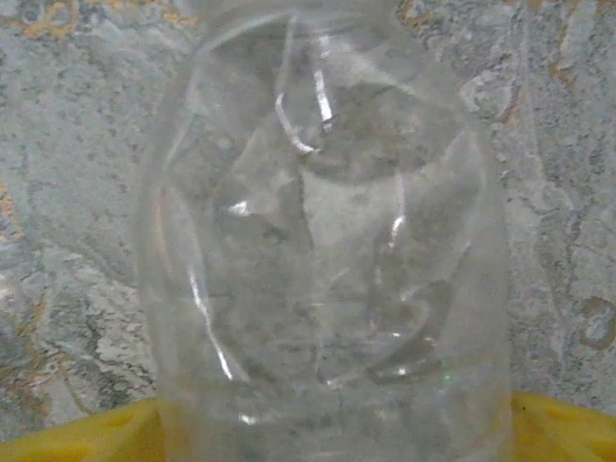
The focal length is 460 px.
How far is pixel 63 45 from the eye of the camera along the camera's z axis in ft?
0.287

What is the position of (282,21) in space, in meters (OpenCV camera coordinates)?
(-0.005, -0.040, 0.089)

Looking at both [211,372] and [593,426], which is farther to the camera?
[211,372]

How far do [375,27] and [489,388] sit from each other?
0.084 m

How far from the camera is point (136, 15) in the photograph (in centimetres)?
8.8

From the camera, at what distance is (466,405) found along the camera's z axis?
10.0cm

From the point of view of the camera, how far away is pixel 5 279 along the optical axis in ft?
0.313

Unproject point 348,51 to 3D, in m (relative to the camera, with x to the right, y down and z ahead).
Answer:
(0.008, -0.035, 0.090)

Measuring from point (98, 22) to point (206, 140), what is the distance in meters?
0.028

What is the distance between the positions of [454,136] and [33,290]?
93 mm

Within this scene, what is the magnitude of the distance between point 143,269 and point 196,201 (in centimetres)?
1.9

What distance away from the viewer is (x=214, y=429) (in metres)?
0.094

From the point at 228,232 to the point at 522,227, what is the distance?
0.213 feet

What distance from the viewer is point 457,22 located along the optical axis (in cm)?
9.1

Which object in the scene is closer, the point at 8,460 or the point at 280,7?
the point at 8,460

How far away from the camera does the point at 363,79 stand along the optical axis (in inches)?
3.58

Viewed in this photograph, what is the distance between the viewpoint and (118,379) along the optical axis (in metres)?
0.101

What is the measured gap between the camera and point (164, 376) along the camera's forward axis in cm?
10.0

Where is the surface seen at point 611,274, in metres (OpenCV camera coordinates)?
(0.073, 0.010, 0.104)

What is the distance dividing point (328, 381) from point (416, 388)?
0.020 m

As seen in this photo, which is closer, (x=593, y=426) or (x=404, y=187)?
(x=593, y=426)
